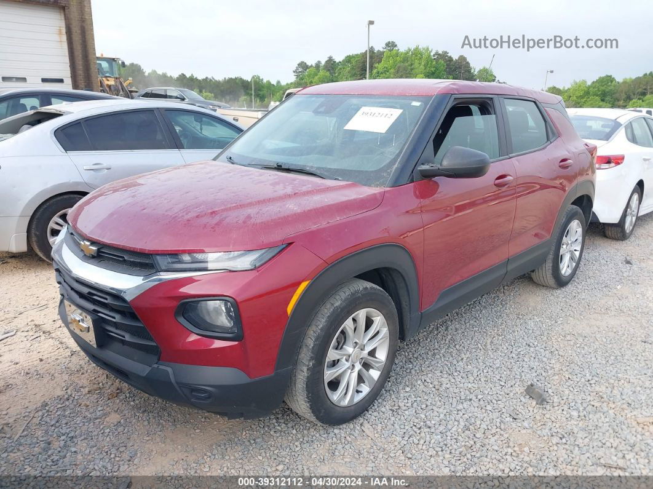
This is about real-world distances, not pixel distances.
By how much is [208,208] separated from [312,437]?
4.35ft

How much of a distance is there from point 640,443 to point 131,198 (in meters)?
2.99

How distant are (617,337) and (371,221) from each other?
2494 millimetres

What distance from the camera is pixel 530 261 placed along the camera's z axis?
13.4ft

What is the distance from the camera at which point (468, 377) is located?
3.21 metres

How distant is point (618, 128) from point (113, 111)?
6.05 meters

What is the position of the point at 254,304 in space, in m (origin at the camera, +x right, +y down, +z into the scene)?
(-0.31, 0.26, 2.11)

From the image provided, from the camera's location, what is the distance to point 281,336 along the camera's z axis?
224cm

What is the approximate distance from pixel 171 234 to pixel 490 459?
192 cm

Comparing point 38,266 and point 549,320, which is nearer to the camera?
point 549,320

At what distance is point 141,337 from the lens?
2248 millimetres

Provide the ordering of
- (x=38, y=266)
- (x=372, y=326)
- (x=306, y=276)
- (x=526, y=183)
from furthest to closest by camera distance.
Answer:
(x=38, y=266) > (x=526, y=183) > (x=372, y=326) > (x=306, y=276)

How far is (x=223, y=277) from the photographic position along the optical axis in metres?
2.11

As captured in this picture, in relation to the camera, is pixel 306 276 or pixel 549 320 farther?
pixel 549 320

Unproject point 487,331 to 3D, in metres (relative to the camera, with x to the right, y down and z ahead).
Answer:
(1.26, 0.68, 3.86)

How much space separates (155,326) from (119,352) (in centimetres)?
34

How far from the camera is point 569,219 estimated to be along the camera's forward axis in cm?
448

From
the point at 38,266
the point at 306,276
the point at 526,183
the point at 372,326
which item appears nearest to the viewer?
the point at 306,276

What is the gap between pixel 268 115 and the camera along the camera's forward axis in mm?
3934

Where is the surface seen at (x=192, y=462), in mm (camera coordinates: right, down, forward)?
(-660, 1069, 2426)

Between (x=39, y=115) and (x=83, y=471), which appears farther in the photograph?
(x=39, y=115)

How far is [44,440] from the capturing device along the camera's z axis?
8.29ft

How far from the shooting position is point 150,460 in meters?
2.42
